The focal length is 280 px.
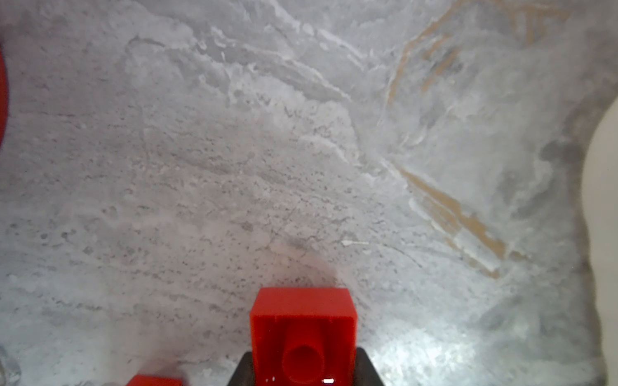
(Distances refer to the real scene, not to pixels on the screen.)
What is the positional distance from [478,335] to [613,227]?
0.172 feet

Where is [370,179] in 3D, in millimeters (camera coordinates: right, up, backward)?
(22, 4, -101)

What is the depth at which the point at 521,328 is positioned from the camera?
0.341ft

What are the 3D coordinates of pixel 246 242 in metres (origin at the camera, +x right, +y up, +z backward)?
(-0.024, -0.018, -0.103)

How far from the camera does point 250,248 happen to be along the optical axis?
10.3cm

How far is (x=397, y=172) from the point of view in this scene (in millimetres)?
101

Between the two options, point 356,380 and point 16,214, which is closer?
point 356,380

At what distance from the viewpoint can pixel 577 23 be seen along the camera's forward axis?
99mm

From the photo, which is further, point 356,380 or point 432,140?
point 432,140

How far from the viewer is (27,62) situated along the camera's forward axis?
10.0 cm

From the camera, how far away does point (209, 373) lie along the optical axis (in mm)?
105

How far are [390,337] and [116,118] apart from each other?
0.419 feet

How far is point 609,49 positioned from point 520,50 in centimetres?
2.9

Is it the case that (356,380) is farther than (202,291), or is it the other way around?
(202,291)

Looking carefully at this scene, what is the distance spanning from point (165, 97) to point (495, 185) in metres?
0.12

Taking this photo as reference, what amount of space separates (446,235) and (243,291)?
0.257 ft

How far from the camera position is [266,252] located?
0.337 feet

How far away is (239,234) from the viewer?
10.3cm

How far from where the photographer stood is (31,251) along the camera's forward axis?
103mm

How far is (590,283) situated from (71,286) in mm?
197

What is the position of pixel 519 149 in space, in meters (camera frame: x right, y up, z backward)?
(0.074, 0.014, -0.101)
